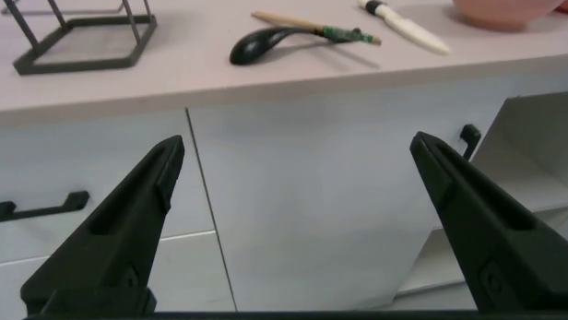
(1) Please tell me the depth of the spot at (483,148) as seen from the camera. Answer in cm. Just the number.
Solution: 76.8
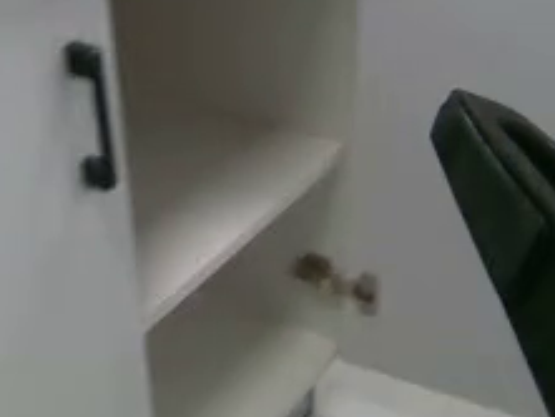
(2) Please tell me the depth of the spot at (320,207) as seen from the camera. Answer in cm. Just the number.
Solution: 98.7
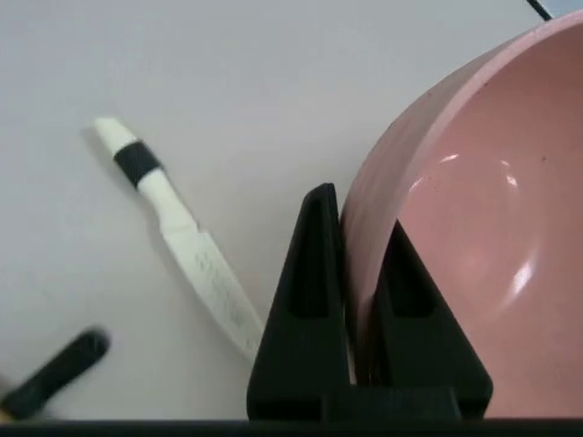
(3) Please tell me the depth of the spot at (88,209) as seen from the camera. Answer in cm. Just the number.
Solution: 27.5
